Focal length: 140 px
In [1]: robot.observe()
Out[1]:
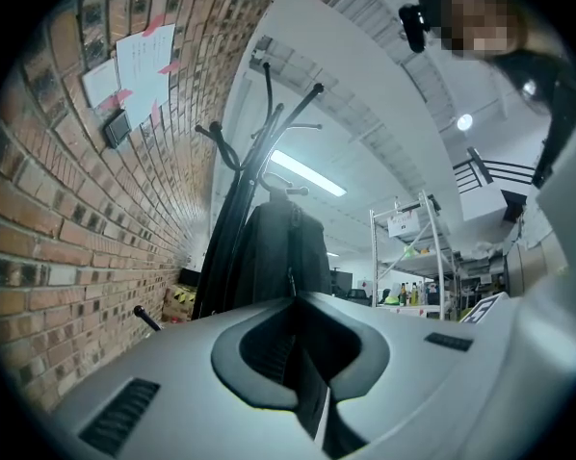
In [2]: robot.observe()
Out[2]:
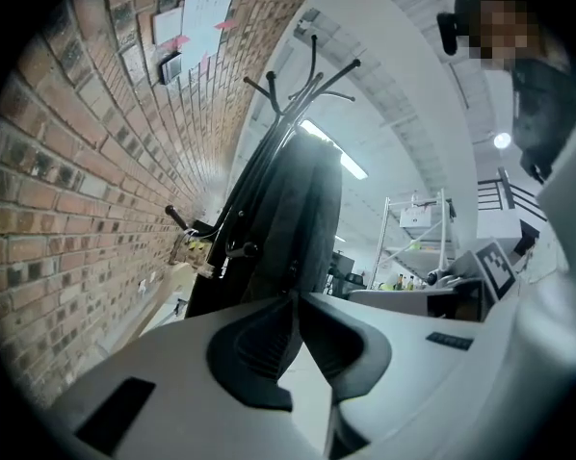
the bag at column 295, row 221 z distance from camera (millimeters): 164
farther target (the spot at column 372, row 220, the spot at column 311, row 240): spot at column 372, row 220
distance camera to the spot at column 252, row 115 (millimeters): 1929
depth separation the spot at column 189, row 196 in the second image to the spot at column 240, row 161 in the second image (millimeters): 1991
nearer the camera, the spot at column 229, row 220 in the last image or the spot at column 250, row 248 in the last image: spot at column 250, row 248 in the last image
